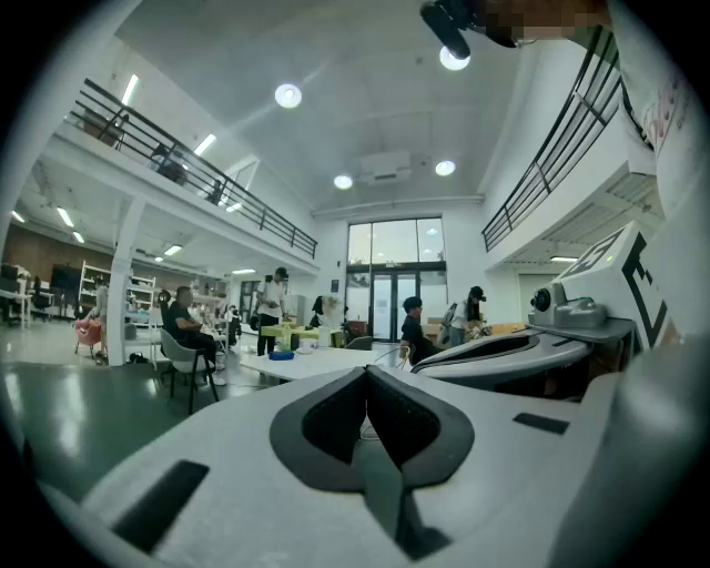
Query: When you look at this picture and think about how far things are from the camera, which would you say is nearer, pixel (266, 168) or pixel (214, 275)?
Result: Pixel (214, 275).
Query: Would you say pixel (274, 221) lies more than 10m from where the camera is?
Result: No.
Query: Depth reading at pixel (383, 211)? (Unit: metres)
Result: 5.80m.
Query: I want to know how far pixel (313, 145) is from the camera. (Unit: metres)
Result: 3.64m.
